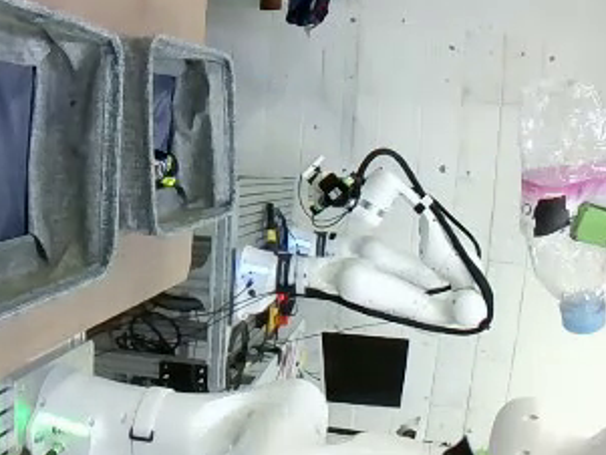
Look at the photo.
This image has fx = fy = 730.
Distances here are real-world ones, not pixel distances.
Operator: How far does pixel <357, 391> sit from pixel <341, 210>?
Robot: roughly 1.14 metres
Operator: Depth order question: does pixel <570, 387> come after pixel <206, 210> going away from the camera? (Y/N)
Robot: Y
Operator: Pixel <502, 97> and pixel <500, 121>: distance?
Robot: roughly 0.13 metres
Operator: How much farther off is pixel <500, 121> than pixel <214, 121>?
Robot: roughly 2.92 metres
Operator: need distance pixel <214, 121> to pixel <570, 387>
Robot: roughly 3.50 metres
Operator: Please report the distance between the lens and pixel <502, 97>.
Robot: roughly 3.89 metres
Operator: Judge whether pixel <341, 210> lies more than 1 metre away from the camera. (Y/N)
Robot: Y
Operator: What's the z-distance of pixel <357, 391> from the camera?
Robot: roughly 3.00 metres
